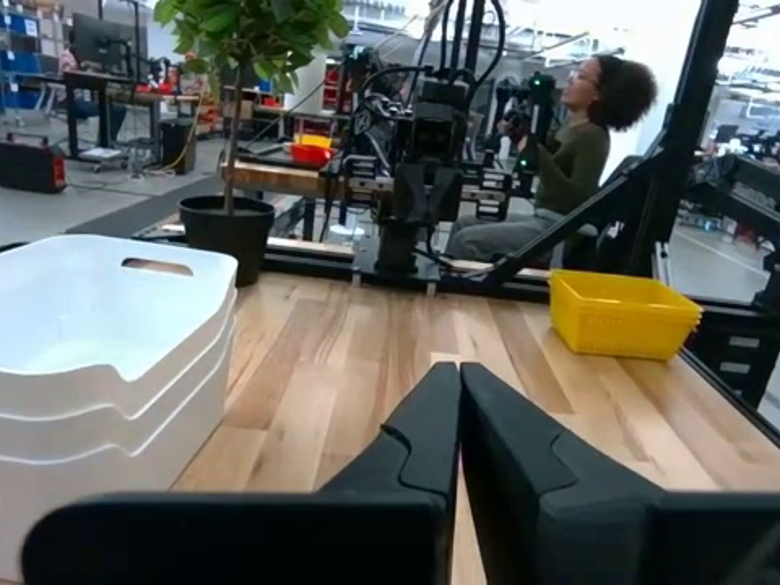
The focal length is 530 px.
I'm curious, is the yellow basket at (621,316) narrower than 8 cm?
No
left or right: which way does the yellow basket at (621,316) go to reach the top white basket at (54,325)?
left
